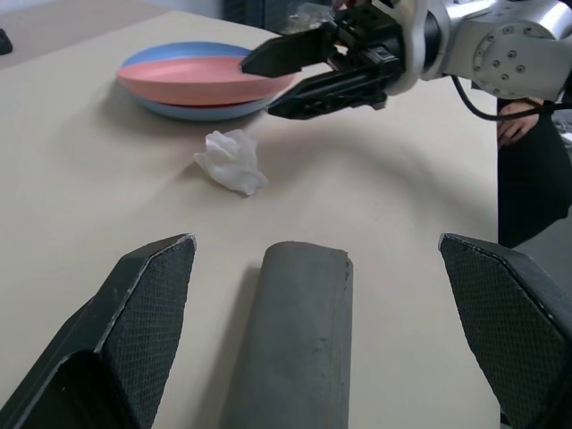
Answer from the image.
[request] Give the depth of the spot at pixel (94, 98) relative to the camera. In inches, please.
[reply] I'd say 15.9 in.
[request] Say which is nearer to the lens: the case at (295, 340) or the spot at pixel (248, 165).
[reply] Closer: the case at (295, 340)
[request] Compute the norm of the vector from the case at (295, 340) to the spot at pixel (94, 98). In inches, please.
[reply] I'd say 14.9 in.
[request] Compared to the spot at pixel (494, 71), how much farther from the lens is the spot at pixel (146, 176)? In inches, please.
[reply] Estimated 2.0 in.
